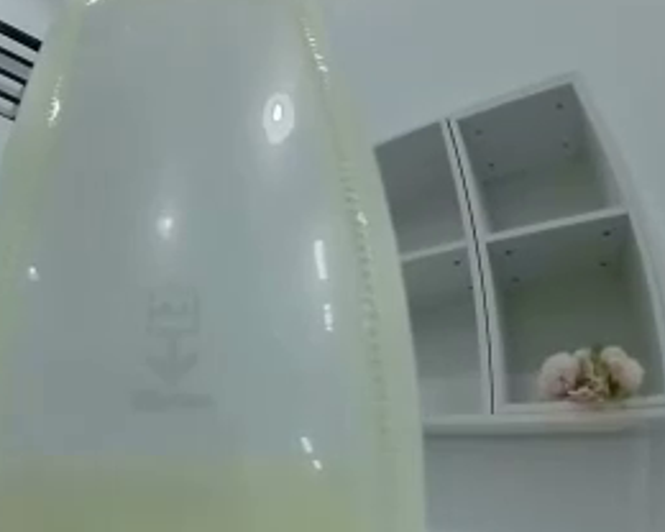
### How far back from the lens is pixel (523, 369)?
32.1 inches

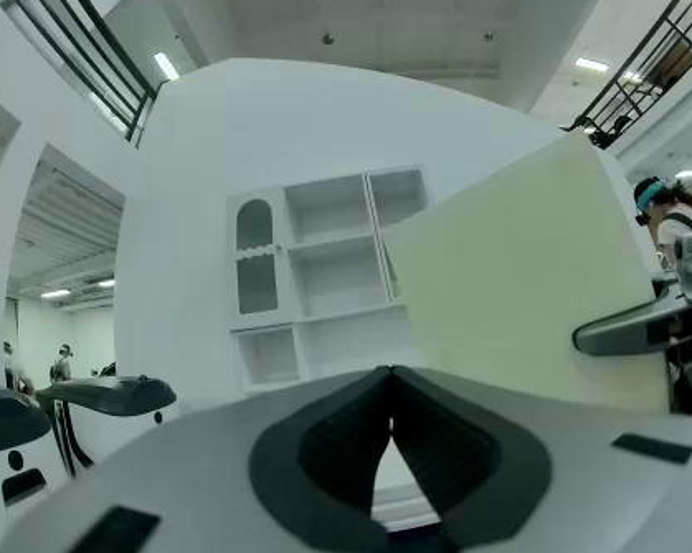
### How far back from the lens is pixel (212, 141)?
59.6 inches

